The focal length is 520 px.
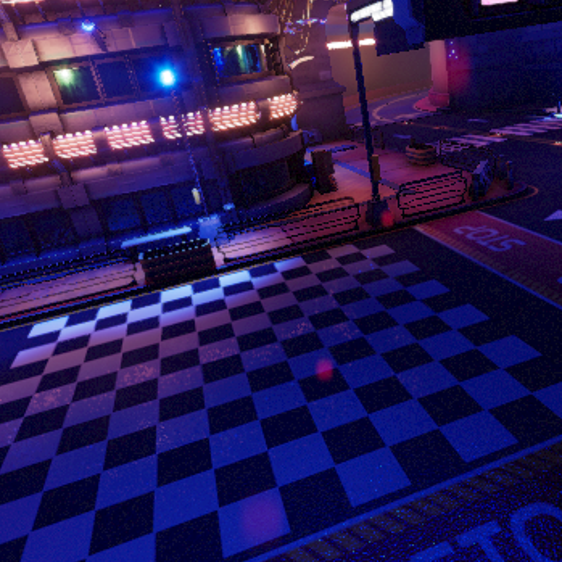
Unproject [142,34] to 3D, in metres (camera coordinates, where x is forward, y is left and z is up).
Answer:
(18.67, 4.56, 8.43)

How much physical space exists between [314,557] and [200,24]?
17.8 metres

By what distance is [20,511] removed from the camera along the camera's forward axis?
352 inches

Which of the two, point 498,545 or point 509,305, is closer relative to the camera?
point 498,545

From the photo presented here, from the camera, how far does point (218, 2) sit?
1916 cm

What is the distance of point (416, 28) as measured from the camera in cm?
355

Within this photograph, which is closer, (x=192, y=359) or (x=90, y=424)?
(x=90, y=424)

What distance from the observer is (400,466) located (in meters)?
7.68

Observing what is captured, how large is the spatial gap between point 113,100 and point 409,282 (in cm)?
1286

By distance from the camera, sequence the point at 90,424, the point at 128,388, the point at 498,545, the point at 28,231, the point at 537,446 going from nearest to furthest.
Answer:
1. the point at 498,545
2. the point at 537,446
3. the point at 90,424
4. the point at 128,388
5. the point at 28,231

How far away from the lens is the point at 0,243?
2064cm

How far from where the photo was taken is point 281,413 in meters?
9.67

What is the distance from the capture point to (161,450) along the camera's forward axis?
31.2 feet

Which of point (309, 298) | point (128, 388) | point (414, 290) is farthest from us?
point (309, 298)

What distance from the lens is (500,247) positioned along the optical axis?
48.2 ft

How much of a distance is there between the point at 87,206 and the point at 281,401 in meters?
13.7

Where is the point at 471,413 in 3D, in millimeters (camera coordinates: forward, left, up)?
(8358, -3255, -2253)

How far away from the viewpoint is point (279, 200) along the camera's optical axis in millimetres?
21973

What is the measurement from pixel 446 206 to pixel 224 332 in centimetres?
1020

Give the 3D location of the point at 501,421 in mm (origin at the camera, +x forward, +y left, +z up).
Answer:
(7994, -3642, -2309)

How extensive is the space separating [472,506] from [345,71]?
242ft

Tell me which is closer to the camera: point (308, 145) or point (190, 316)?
point (190, 316)

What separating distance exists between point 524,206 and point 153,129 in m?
13.4
